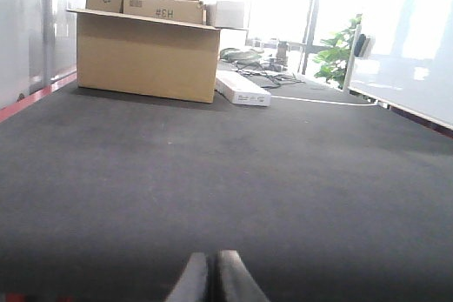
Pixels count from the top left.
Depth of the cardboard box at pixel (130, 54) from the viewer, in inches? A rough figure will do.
55
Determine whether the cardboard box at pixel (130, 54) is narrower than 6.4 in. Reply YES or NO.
NO.
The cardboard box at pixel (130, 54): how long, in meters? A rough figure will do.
0.45
